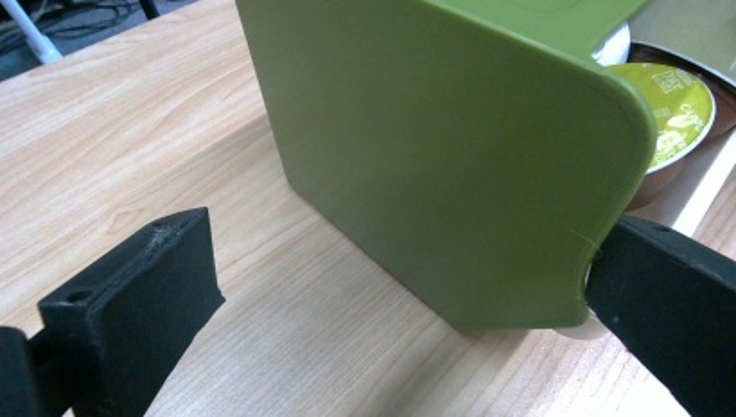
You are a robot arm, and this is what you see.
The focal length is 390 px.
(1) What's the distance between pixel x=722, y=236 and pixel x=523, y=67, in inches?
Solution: About 7.7 in.
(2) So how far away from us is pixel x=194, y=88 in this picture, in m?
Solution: About 0.277 m.
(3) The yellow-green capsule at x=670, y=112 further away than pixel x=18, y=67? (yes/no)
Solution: No.
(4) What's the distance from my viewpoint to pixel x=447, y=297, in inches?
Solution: About 6.1 in.
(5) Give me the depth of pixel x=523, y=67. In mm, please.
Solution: About 73 mm.
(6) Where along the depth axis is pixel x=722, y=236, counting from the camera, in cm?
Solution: About 19.3 cm.
